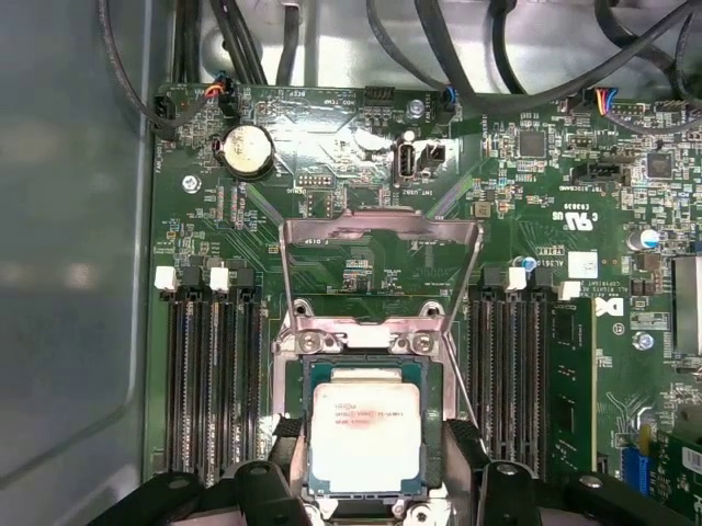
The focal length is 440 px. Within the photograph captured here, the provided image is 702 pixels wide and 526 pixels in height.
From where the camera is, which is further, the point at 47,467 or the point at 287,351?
the point at 287,351

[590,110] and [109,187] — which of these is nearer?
[109,187]

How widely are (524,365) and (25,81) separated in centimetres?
19.3

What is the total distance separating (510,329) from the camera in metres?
0.18

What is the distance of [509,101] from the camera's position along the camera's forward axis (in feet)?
0.60

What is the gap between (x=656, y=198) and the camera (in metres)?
0.19

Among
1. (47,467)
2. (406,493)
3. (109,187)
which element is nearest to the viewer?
(47,467)

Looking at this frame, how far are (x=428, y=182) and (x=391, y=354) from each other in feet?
0.25

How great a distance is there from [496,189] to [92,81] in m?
0.16

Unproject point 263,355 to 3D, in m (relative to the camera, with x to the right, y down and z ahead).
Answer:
(-0.035, 0.036, 0.180)

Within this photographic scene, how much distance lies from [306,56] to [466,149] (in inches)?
3.42

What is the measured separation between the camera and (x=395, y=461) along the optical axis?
0.571ft

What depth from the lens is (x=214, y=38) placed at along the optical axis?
202 mm

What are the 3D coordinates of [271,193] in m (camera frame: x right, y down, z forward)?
(-0.033, -0.032, 0.185)

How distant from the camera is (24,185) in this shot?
10.8cm

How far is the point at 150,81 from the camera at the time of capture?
179 mm

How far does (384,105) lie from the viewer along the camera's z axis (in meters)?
0.19

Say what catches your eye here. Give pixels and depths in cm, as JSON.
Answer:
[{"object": "socket", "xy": [292, 378], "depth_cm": 17.9}, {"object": "cpu", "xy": [366, 436], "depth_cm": 17.4}]
